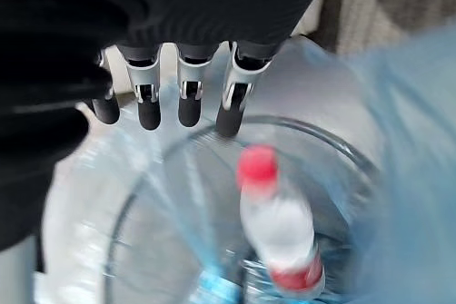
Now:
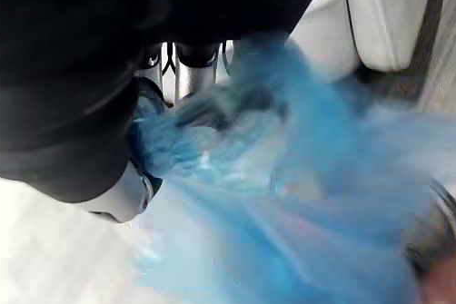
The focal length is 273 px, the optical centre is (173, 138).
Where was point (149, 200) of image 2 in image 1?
moved
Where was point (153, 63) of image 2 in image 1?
on the gripper
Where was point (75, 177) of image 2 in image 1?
on the gripper
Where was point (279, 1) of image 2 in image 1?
on the gripper
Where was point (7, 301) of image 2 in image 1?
out of view
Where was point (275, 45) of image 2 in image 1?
on the gripper
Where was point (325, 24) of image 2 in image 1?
out of view
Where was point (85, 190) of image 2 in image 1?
on the gripper
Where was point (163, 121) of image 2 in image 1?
moved
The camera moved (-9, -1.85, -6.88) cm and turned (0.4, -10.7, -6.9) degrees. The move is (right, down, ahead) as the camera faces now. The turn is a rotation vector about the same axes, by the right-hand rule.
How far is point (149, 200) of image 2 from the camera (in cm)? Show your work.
Match in image 1: it moved, so can't triangulate
Estimated depth ≈ 10.8 cm
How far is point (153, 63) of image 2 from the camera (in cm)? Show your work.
Match in image 1: it moves with the camera, so can't triangulate
Estimated depth ≈ 11.3 cm
